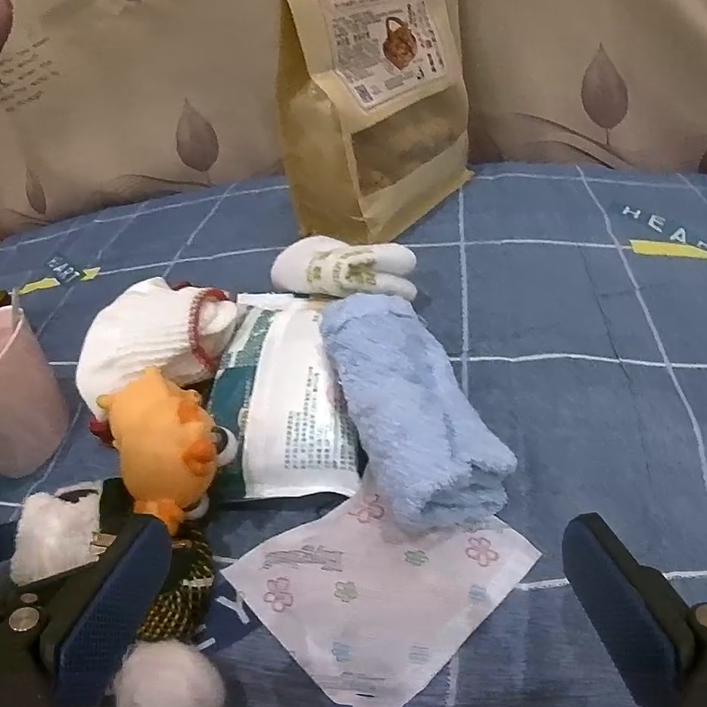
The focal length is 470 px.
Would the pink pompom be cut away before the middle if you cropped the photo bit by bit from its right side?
no
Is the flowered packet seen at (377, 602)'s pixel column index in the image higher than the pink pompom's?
yes
